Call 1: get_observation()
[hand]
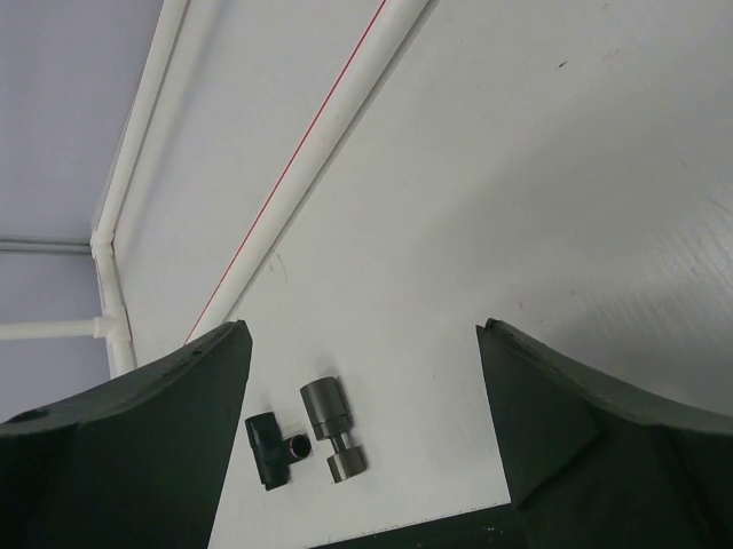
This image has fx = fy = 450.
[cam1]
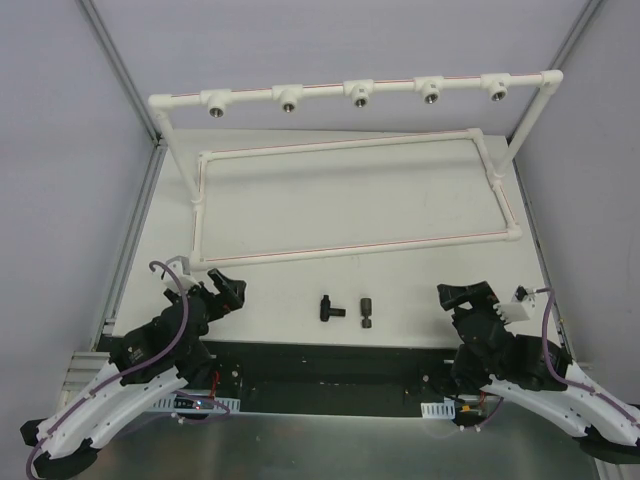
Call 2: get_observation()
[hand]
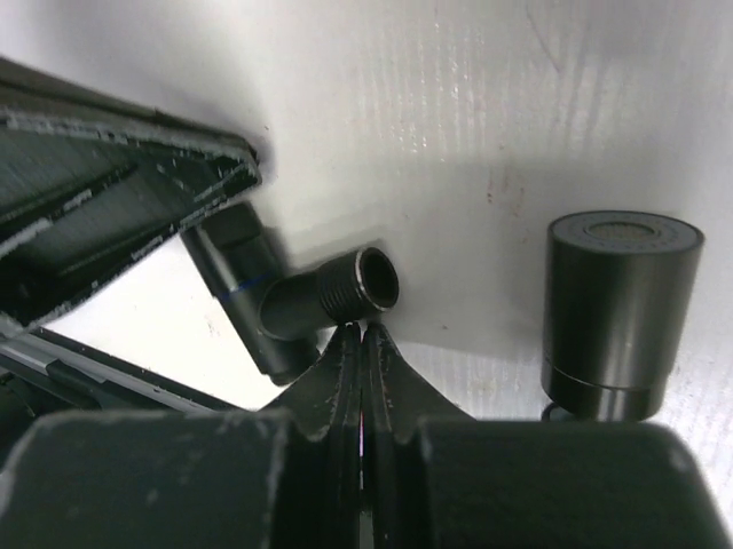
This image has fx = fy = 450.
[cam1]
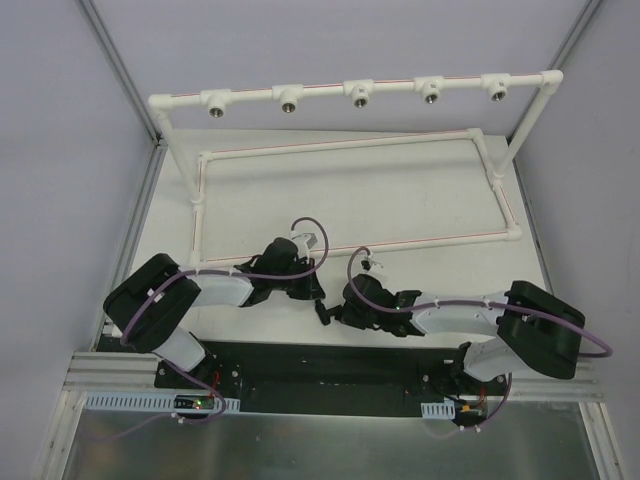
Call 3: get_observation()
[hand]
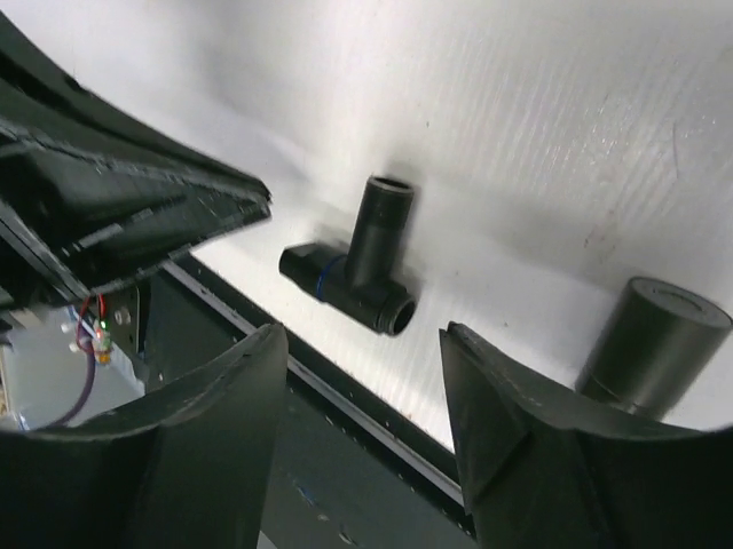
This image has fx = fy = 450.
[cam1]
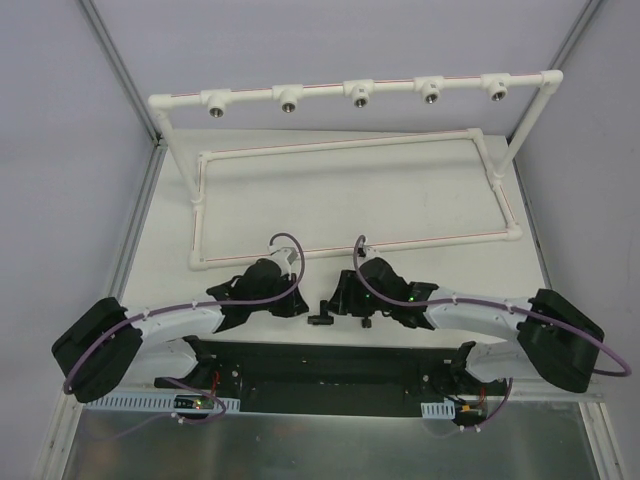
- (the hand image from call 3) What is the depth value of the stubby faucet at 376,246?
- 18.1 cm.
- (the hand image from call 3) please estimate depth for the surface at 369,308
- 18.4 cm.
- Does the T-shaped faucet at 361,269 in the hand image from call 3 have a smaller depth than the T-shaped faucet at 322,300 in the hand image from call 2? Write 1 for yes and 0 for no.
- 0
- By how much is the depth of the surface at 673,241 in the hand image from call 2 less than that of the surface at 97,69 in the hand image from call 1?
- 59.7 cm.
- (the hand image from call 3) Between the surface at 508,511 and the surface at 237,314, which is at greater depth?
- The surface at 237,314.
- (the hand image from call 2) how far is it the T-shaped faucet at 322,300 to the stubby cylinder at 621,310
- 7.8 cm.
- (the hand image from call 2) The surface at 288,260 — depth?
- 15.9 cm.
